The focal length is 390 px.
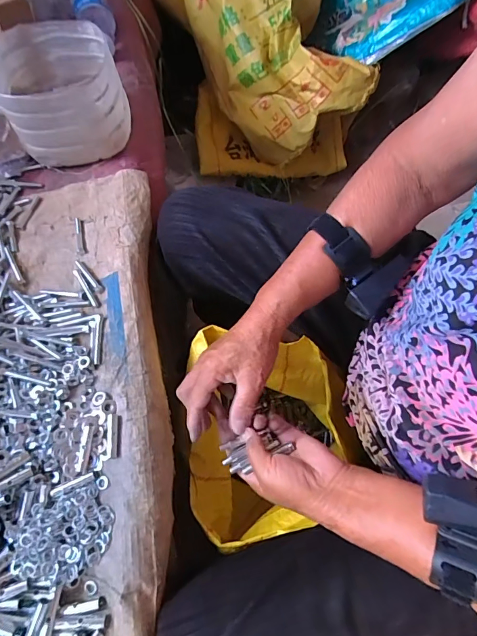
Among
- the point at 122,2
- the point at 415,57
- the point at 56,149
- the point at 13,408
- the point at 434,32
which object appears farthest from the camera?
the point at 415,57

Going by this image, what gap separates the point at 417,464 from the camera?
0.371 m

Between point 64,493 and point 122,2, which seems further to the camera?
point 122,2

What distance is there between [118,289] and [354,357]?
0.953ft

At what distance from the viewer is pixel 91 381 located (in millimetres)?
436

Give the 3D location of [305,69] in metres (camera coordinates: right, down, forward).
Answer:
(0.133, -0.498, 0.774)

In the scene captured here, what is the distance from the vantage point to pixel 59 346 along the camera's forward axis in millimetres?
446

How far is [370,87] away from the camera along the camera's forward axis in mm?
813

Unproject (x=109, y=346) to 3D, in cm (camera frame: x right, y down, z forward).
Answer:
(-14.7, 3.1, 44.7)

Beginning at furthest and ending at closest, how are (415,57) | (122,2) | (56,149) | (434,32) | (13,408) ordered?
(415,57) > (434,32) > (122,2) > (56,149) > (13,408)

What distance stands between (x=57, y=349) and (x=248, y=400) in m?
0.226

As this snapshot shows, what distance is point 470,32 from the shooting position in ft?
2.634

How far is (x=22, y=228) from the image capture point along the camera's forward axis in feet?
1.741

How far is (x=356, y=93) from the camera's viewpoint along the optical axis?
799mm

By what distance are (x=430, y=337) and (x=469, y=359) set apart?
1.52 inches

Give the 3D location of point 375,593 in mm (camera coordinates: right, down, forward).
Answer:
(119, 238, 350)

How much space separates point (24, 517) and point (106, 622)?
4.63 inches

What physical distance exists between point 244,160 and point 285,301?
65.3cm

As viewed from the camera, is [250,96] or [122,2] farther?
[250,96]

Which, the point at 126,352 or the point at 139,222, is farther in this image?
the point at 139,222

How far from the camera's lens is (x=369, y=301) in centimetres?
39.9

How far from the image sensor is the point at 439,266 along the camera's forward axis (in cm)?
31.1

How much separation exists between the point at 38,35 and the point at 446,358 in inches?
25.05
